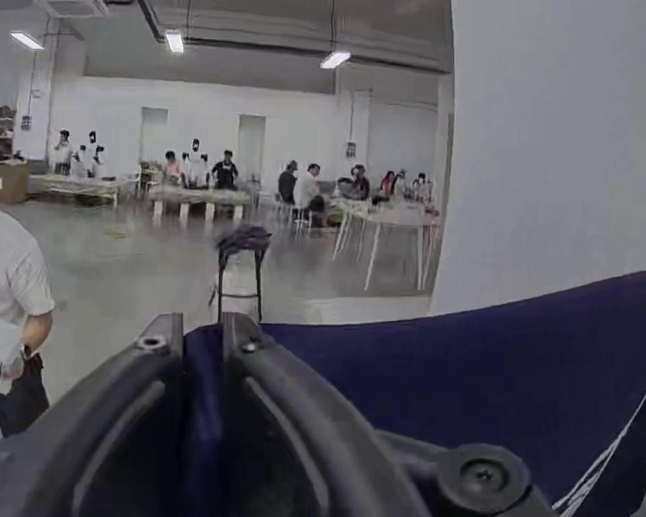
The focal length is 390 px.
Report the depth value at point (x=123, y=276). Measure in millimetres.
Maybe 3540 millimetres.
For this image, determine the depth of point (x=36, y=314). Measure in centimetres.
I'd say 89 centimetres.
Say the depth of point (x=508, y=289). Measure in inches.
Its depth is about 43 inches.
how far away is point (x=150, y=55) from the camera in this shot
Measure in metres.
6.74 metres.
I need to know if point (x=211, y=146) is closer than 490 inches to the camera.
yes
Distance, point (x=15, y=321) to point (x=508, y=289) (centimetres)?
Straight line: 142 centimetres.
